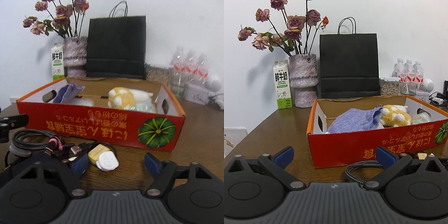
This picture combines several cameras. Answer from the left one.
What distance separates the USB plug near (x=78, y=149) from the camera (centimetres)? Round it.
18
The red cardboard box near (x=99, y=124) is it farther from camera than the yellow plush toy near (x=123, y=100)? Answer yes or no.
No.
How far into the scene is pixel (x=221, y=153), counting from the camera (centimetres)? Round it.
19
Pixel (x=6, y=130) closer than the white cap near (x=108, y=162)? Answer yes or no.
Yes.
